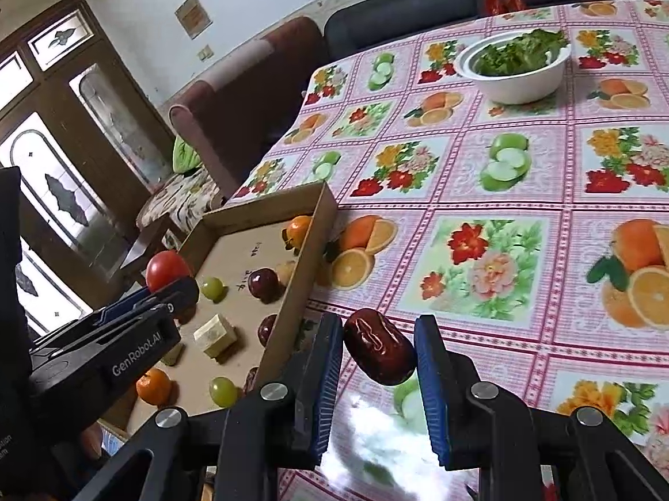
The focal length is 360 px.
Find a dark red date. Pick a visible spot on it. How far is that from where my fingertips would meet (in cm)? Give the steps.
Where the fingertips would meet: pixel (378, 331), depth ~ 12.9 cm
Dark red date: pixel (379, 354), depth ~ 11.6 cm
Forward = object depth - fingertip depth = 11.6 - 12.9 = -1.3 cm
Right of the fingertips ~ 0.0 cm
Down from the fingertips ~ 0.4 cm
Total distance = sqrt(forward**2 + right**2 + down**2) = sqrt((-1.3)**2 + 0.0**2 + 0.4**2) = 1.4 cm
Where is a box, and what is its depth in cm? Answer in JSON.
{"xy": [309, 252], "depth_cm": 30.7}
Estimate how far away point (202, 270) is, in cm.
41.0
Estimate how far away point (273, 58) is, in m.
1.536
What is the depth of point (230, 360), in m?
0.276
